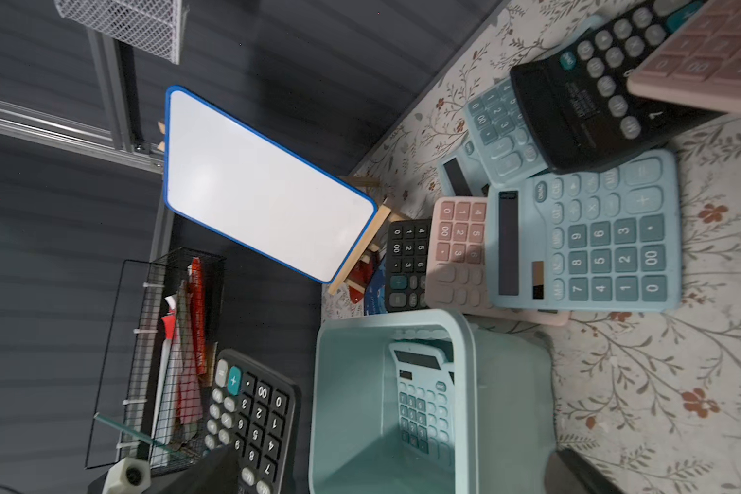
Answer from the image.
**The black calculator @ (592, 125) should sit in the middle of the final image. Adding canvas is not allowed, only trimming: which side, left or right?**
left

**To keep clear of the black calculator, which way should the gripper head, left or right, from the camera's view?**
left

